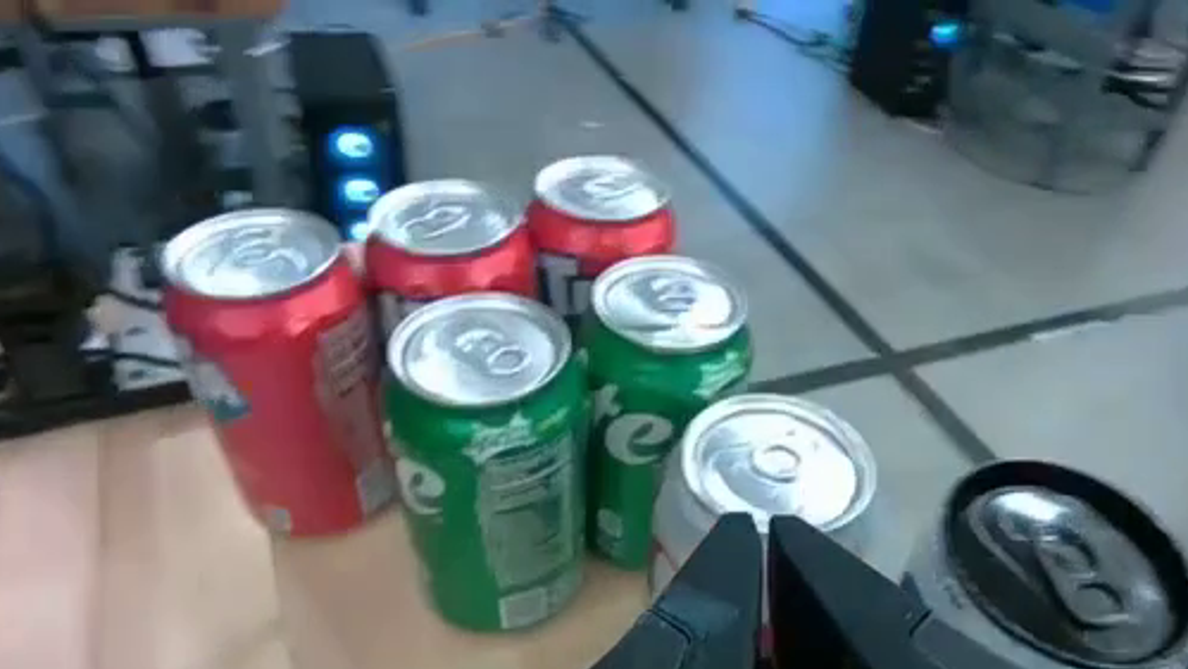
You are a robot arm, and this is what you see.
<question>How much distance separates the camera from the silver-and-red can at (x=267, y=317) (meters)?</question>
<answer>0.251 meters</answer>
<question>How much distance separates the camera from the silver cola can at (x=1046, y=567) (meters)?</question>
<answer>0.158 meters</answer>
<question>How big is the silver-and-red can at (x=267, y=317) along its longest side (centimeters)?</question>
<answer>12.8 centimeters</answer>
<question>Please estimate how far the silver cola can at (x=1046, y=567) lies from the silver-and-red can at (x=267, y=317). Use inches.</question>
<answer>9.5 inches</answer>
